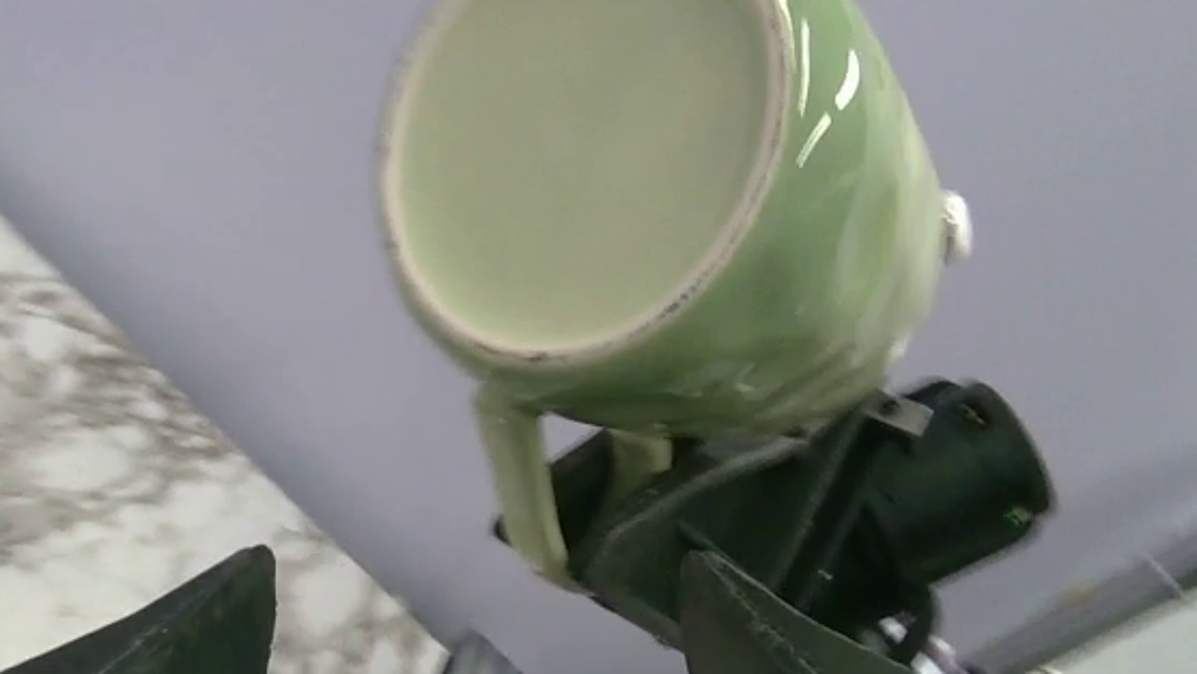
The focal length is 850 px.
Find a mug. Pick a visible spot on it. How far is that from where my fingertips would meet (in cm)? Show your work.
Where the fingertips would meet: at (476, 569), depth ≈ 14.9 cm
Mug: at (668, 214), depth ≈ 11.5 cm
Forward = object depth - fingertip depth = 11.5 - 14.9 = -3.4 cm
Right of the fingertips ≈ 2.8 cm
Down from the fingertips ≈ -5.3 cm
Straight-line distance = √(forward² + right² + down²) = √((-3.4)² + 2.8² + (-5.3)²) = 6.9 cm
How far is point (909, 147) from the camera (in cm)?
14.3
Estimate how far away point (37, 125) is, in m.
0.709
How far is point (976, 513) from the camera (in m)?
0.292
